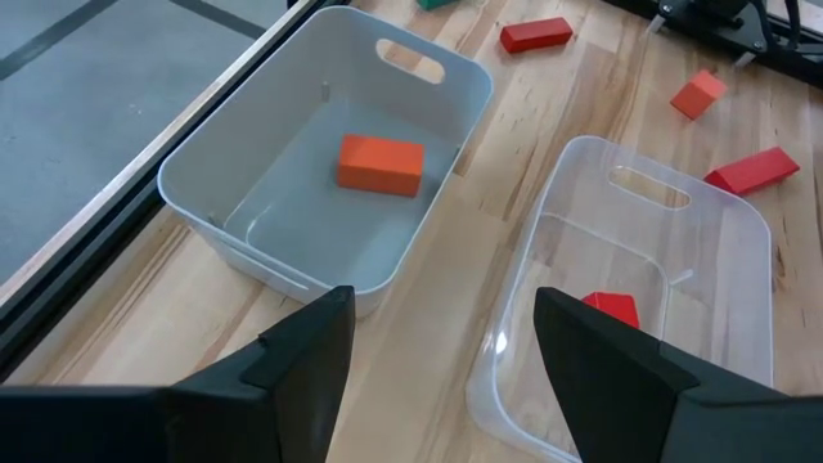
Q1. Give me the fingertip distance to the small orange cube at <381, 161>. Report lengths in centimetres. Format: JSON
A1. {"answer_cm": 21.1}

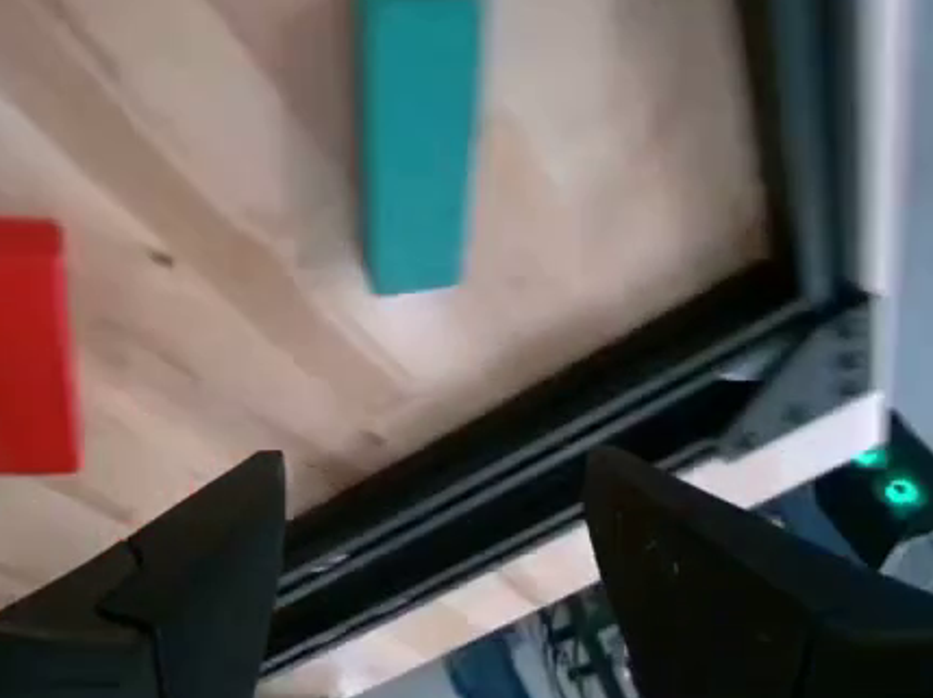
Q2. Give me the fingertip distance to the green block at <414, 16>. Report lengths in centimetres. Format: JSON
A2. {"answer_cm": 8.7}

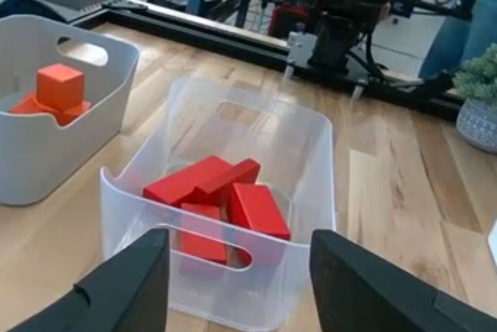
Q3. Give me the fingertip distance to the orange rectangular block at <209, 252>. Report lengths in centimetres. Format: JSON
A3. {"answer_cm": 19.2}

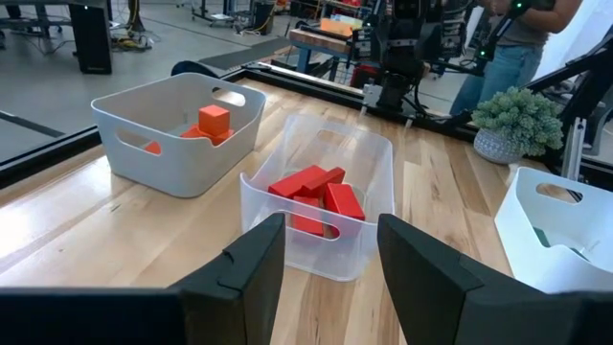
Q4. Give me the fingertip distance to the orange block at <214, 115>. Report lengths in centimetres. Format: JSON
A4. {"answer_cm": 34.5}

